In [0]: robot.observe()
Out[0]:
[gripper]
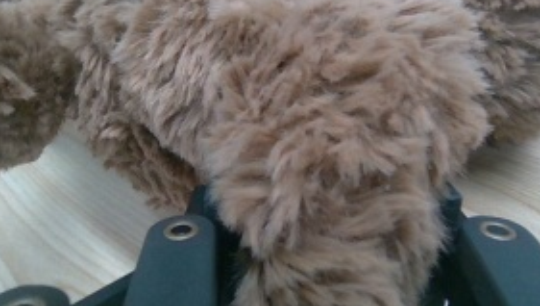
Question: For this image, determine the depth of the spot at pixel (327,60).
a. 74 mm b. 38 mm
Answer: a

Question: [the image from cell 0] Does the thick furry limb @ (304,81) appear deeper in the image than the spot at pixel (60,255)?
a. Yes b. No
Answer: b

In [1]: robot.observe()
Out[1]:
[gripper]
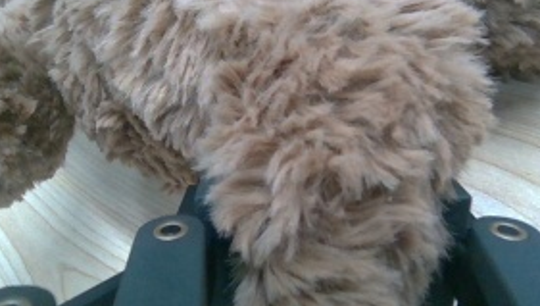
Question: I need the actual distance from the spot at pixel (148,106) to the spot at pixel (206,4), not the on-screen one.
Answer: 23 mm

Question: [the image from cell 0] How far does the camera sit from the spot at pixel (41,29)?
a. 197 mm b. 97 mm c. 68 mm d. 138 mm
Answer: d

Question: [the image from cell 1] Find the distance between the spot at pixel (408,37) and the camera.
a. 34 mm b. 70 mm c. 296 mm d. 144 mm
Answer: b

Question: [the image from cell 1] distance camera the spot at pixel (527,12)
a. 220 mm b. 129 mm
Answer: b

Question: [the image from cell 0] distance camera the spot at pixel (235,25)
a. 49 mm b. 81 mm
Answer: b

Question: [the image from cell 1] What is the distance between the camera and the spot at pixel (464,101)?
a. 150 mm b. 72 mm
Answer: b

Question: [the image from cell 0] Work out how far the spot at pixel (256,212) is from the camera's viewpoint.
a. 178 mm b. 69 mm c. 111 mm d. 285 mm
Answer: b

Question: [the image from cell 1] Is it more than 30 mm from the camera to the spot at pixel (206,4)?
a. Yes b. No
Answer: a

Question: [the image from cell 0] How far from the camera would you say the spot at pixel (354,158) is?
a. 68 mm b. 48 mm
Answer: a

